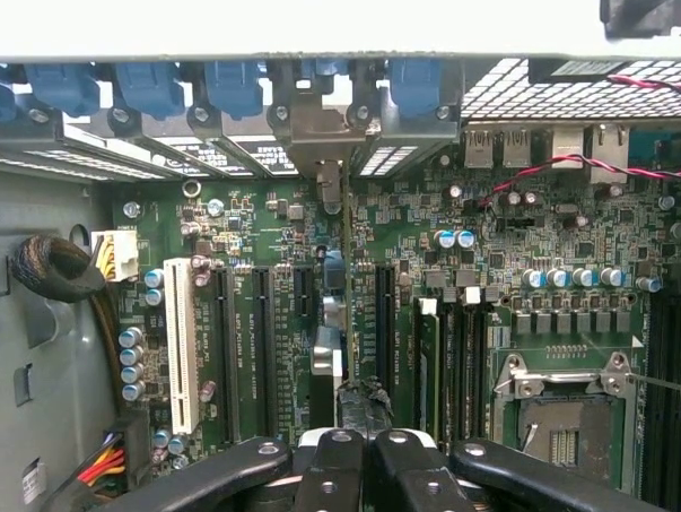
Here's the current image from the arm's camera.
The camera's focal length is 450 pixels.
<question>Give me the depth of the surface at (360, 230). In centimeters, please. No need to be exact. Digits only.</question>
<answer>22</answer>
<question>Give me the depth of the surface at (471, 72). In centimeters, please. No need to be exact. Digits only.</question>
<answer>12</answer>
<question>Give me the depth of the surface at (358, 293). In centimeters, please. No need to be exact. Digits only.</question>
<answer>23</answer>
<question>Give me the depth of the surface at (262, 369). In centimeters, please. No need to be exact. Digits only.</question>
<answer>23</answer>
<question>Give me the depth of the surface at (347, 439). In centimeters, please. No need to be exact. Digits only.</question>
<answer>11</answer>
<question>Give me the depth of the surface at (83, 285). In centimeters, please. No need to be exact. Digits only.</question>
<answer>17</answer>
